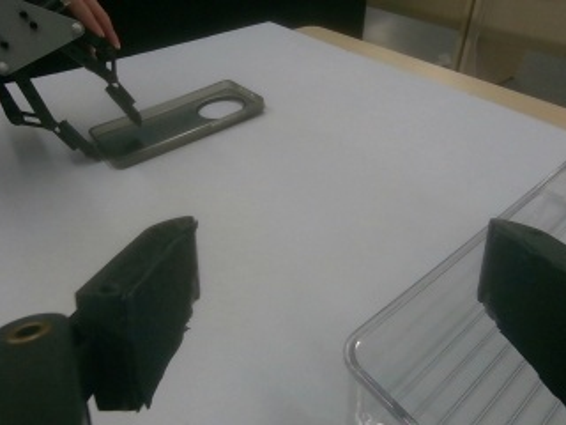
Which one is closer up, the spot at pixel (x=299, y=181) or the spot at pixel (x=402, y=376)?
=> Should be the spot at pixel (x=402, y=376).
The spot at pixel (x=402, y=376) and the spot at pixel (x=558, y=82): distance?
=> roughly 2354 millimetres
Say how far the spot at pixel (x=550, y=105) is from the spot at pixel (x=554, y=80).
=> ~1957 millimetres
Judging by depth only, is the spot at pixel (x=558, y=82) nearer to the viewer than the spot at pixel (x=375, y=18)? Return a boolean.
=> True
